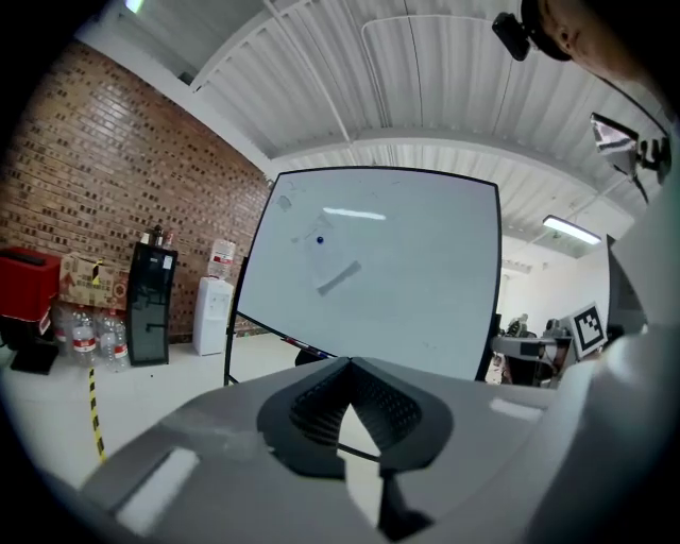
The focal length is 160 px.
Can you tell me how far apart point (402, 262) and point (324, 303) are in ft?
1.099

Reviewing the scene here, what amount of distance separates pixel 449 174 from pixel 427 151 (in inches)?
56.16

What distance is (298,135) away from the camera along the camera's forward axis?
1621mm

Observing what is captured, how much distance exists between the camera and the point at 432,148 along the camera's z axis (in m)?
1.362

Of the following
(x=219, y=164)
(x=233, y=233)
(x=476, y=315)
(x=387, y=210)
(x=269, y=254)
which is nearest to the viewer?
(x=476, y=315)

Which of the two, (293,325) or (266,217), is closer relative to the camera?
(293,325)

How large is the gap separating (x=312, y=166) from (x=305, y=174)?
1.843 meters

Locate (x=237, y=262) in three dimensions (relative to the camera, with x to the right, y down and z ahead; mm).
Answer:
(-1414, -167, 1935)

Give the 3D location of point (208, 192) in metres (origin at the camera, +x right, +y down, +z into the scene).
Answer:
(-1.478, -0.915, 1.354)

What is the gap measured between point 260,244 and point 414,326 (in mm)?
818

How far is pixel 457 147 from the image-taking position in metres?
1.041

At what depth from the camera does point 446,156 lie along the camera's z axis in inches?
54.72

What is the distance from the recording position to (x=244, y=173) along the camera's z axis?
5.477ft

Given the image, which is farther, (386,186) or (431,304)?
(386,186)

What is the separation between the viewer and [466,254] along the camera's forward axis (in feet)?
1.614

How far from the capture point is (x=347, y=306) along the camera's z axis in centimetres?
59.8

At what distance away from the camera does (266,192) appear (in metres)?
2.066
